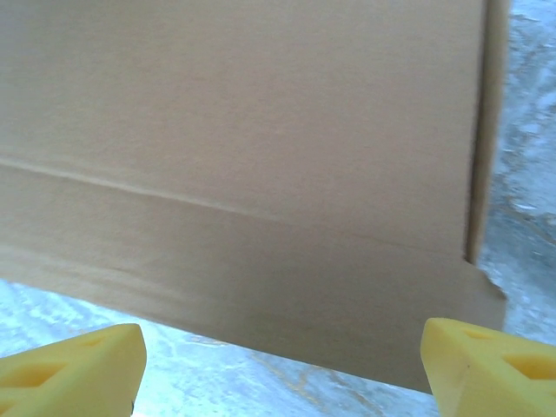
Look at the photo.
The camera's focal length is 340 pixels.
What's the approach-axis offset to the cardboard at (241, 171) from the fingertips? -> About 13.0 centimeters, forward only.
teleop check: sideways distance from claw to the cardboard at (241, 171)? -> Best guess: 2.3 centimeters left.
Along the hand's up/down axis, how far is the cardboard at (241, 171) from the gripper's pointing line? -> A correction of 0.3 centimeters up.
